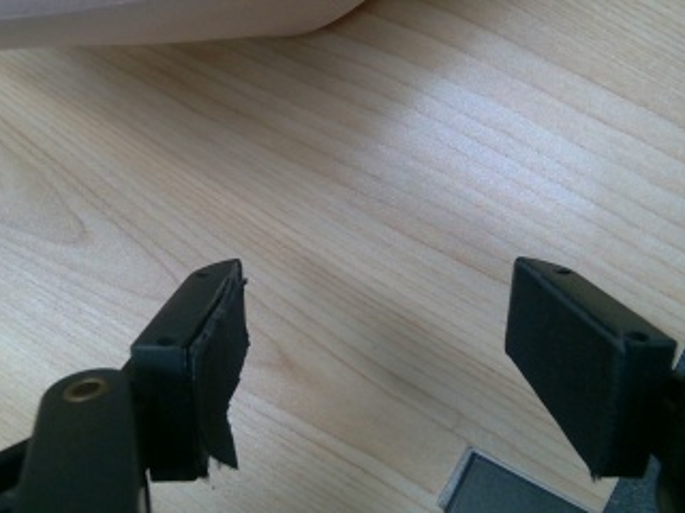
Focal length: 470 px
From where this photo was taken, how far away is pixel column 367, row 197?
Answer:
6 in.
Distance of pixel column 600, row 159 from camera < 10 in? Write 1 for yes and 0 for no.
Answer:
1
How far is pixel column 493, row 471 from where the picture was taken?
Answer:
5 in.
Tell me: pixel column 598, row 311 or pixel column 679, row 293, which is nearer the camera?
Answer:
Pixel column 598, row 311.
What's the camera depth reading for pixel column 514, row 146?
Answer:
6 in.
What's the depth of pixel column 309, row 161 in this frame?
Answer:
6 in.
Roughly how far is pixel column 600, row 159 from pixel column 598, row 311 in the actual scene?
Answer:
4 in.
